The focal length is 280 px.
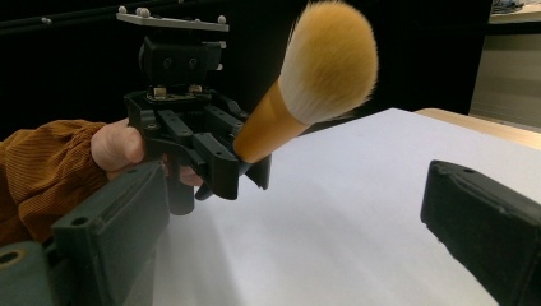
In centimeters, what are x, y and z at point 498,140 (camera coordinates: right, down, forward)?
(33.4, -1.7, 40.3)

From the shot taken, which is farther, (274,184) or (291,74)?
(274,184)

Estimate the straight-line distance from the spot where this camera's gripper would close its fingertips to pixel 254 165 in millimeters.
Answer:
46

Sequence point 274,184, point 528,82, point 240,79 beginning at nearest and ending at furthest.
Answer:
1. point 274,184
2. point 240,79
3. point 528,82

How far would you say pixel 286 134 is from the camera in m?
0.108

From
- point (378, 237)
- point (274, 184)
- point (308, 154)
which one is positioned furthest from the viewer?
point (308, 154)

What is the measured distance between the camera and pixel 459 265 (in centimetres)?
23.2

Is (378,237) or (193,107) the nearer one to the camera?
(193,107)

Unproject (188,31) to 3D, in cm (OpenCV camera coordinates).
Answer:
(-6.2, -9.1, 20.8)

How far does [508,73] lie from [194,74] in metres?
1.606

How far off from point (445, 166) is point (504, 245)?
0.026 metres

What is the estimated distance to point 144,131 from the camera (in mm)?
164

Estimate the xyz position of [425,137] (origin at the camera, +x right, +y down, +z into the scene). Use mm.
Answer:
(254, -25, 452)

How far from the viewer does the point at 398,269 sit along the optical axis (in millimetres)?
239

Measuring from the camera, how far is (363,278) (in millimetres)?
237

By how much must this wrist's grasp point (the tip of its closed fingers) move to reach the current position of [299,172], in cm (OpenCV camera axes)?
(3.5, 2.4, 30.8)

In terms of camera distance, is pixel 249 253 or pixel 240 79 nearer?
pixel 249 253

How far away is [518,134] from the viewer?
1.467 ft

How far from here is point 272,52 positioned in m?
1.136

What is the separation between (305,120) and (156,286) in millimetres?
254

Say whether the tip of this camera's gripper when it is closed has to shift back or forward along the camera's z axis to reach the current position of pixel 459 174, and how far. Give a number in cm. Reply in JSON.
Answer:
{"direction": "back", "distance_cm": 3.4}

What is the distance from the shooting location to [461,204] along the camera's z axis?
2.93 inches

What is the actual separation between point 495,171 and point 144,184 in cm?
41.1

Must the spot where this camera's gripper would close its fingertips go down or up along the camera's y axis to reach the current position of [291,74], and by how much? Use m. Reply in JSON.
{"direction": "up", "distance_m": 0.030}

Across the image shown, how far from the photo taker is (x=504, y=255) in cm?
6.4

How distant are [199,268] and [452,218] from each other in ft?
0.837

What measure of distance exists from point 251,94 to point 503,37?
1.180 metres
